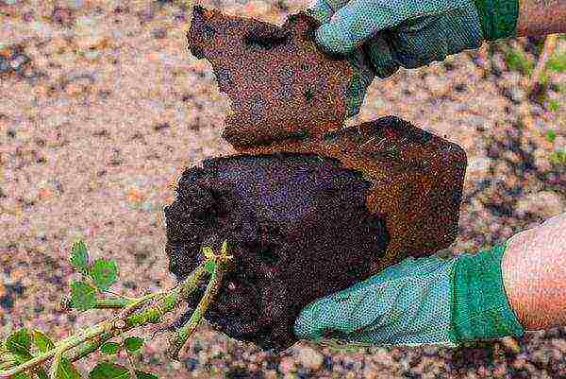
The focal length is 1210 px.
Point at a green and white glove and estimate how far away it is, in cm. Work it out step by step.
Pixel: (417, 304)
Edges: (296, 321), (504, 293)
Size in pixels = sqrt((504 - 296)^2 + (321 - 293)^2) = 210 px
True size ≈ 21.4 cm
Distance = focal length * true size / size in pixels = 1210 * 21.4 / 210 = 123.3 cm
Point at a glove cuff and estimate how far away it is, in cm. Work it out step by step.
Pixel: (480, 299)
Edges: (476, 253), (484, 338)
Size in pixels = sqrt((484 - 476)^2 + (338 - 253)^2) = 85 px
True size ≈ 8.5 cm
Distance = focal length * true size / size in pixels = 1210 * 8.5 / 85 = 121.0 cm
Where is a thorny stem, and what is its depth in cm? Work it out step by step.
Pixel: (199, 307)
Edges: (172, 358), (226, 245)
Size in pixels = sqrt((226 - 172)^2 + (358 - 245)^2) = 125 px
True size ≈ 13.0 cm
Distance = focal length * true size / size in pixels = 1210 * 13.0 / 125 = 125.8 cm
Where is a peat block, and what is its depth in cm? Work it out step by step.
Pixel: (312, 218)
Edges: (171, 269), (465, 162)
Size in pixels = sqrt((465 - 171)^2 + (269 - 162)^2) = 313 px
True size ≈ 33.9 cm
Distance = focal length * true size / size in pixels = 1210 * 33.9 / 313 = 131.1 cm
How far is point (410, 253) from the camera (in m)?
1.413
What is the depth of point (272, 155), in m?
1.333
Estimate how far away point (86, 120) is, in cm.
176.4
